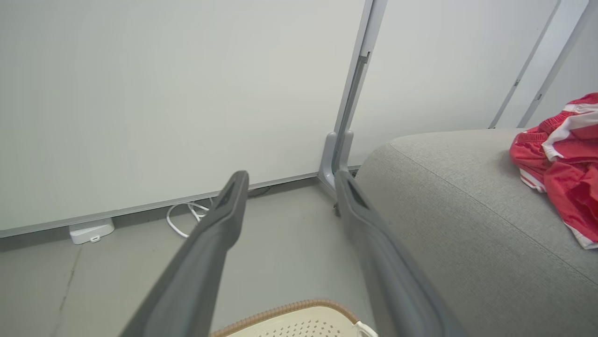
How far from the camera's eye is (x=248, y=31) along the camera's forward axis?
0.51m

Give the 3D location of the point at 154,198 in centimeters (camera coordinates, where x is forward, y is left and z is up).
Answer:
(59.9, 38.4, -9.6)

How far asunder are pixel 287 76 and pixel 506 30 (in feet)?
3.16

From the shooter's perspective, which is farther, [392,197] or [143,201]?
[143,201]

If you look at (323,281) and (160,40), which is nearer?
(160,40)

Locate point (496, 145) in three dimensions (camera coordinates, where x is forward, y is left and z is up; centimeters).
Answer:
(51.4, -45.9, 3.8)

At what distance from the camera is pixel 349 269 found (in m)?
0.61

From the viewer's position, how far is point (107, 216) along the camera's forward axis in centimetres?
56.2

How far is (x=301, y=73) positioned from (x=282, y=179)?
0.35 m

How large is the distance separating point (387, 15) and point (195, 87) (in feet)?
1.86

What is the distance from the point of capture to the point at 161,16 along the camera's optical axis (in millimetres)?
419

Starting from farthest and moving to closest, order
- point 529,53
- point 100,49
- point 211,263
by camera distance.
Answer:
point 529,53
point 100,49
point 211,263

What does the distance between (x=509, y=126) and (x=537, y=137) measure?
1.05 metres

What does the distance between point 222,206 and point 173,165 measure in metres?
0.58

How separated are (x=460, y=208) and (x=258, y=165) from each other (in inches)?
20.56

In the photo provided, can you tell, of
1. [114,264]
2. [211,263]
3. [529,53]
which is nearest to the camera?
[211,263]

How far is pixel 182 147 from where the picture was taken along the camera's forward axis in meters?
0.57

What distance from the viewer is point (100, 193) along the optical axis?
0.53 m

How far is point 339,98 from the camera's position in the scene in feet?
2.40

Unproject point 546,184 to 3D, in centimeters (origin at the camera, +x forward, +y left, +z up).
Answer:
(34.4, -39.5, -3.5)

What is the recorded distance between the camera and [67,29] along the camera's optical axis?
36.3 cm

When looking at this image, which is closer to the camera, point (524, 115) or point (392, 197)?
point (392, 197)

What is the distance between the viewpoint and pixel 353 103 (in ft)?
2.51
